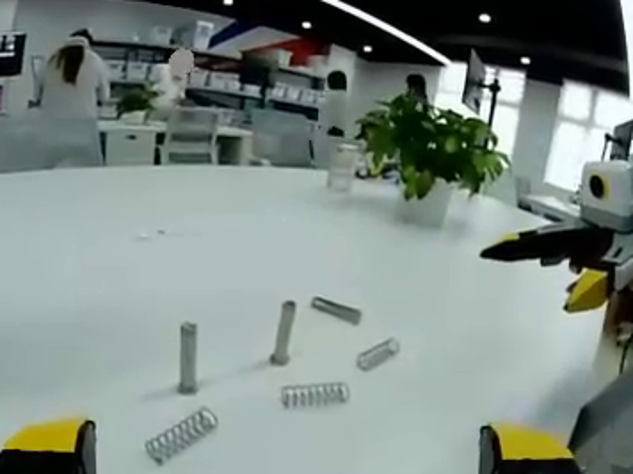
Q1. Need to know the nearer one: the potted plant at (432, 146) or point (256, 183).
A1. the potted plant at (432, 146)

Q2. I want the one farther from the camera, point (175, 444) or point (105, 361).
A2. point (105, 361)

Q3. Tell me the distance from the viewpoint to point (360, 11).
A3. 453.7 cm

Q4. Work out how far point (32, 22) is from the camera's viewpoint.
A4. 358.4 cm

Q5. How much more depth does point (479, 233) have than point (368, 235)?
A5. 22.5 cm

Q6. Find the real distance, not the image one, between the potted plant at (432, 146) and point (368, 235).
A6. 30.0 cm

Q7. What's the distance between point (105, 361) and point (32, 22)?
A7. 601.9 cm

